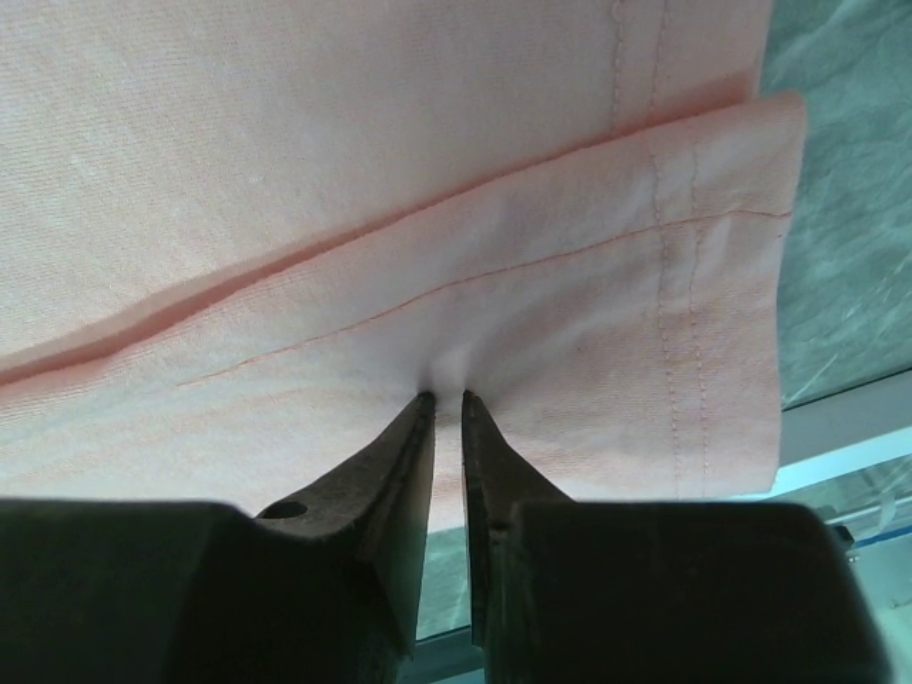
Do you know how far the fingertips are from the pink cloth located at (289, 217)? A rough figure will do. 7 cm.
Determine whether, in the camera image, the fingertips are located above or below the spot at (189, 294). Below.
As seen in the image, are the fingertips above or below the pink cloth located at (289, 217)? Below.
